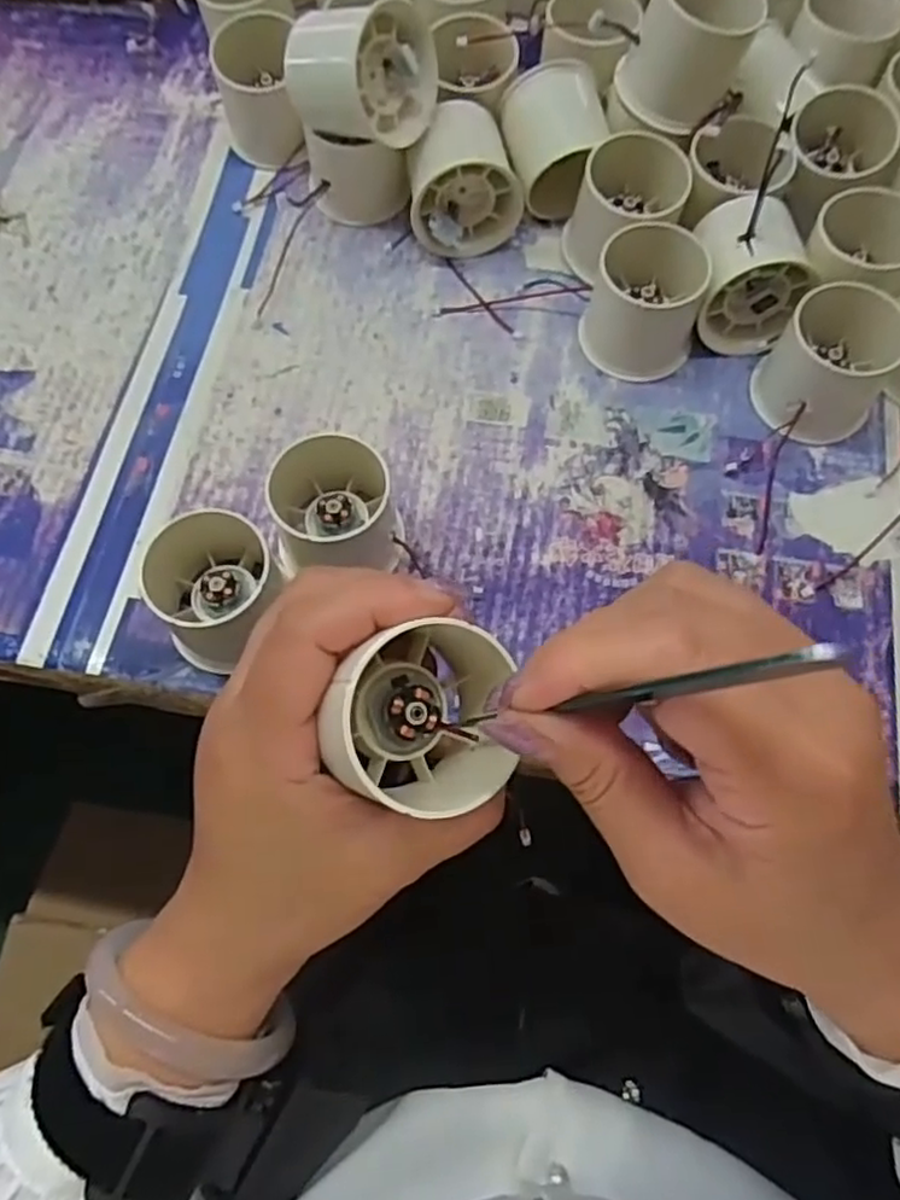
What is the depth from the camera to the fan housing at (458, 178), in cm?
41.0
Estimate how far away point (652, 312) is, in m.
0.366
